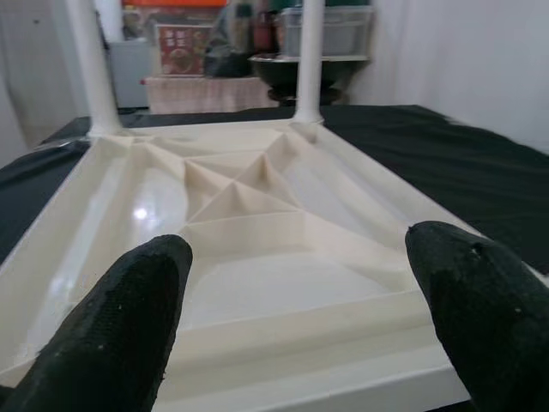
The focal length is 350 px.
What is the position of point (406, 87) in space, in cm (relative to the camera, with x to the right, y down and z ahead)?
(31.7, -30.2, 87.1)

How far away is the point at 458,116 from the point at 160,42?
3.131 ft

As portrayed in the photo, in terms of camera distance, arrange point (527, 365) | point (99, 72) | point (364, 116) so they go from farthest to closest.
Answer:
point (364, 116)
point (99, 72)
point (527, 365)

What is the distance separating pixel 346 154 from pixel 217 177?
0.194 m

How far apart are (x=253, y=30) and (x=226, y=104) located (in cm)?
27.7

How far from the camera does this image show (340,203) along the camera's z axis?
14.63 inches

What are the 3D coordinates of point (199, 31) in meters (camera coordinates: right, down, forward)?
(-0.264, -0.601, 1.187)

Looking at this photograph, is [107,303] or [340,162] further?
[340,162]

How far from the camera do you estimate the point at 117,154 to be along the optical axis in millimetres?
483

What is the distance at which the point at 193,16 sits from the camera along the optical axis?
1.172m

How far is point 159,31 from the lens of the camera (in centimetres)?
115.6

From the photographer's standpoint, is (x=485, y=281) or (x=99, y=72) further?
(x=99, y=72)

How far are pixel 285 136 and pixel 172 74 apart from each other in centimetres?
87.2

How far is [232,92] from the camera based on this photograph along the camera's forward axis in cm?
125.3

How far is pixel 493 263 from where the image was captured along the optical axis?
0.069 meters

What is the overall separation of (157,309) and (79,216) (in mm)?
269

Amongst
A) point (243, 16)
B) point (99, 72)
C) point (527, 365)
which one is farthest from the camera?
point (243, 16)

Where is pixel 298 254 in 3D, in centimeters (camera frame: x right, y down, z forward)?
(1.7, 3.6, 28.2)

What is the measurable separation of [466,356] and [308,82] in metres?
0.552

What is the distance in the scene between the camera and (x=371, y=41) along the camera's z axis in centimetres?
100.5

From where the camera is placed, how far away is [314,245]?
0.284m

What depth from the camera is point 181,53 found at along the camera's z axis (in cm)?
120.0

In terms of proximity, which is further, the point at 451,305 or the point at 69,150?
the point at 69,150
